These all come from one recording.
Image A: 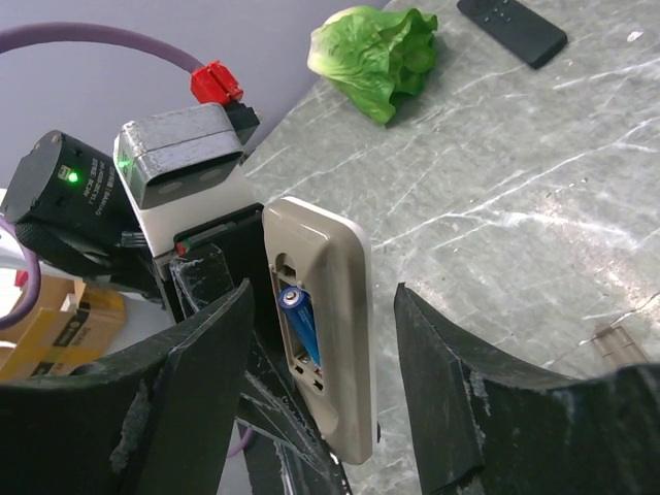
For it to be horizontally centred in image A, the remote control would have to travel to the left.
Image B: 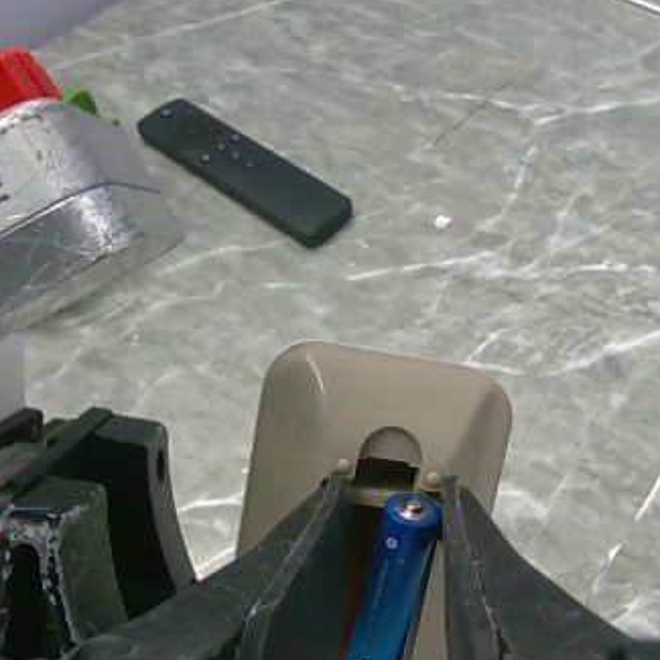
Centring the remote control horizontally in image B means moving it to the right.
